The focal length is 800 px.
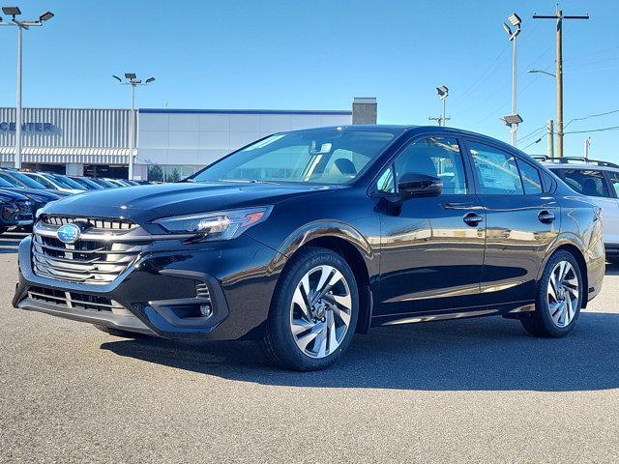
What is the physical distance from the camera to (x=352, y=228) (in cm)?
512

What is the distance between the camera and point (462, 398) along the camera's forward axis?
4582mm

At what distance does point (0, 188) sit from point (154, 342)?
39.7 ft

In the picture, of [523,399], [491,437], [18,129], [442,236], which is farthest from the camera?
[18,129]

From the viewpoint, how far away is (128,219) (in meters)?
4.57

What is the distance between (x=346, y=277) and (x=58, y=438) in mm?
2159

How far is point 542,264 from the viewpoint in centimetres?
662

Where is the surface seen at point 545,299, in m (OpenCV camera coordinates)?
(1.97, 0.56, 6.66)

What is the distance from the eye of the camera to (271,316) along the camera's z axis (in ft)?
15.5

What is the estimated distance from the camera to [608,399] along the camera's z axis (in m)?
4.73

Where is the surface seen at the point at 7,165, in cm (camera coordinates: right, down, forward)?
(-2264, -496, 5975)

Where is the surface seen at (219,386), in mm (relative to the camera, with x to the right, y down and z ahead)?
(-516, 881, 4555)

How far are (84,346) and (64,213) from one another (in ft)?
3.57

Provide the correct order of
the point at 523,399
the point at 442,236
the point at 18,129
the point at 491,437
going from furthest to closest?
the point at 18,129 > the point at 442,236 > the point at 523,399 > the point at 491,437

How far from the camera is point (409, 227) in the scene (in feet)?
17.9

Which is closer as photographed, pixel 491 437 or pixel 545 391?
pixel 491 437

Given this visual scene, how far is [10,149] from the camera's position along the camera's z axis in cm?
6044

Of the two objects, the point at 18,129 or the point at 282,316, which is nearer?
the point at 282,316

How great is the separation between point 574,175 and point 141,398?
10414mm

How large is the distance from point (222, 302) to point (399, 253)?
144 centimetres

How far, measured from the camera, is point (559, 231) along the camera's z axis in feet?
22.2

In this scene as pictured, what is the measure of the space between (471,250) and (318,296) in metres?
1.51

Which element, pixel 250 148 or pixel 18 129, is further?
pixel 18 129
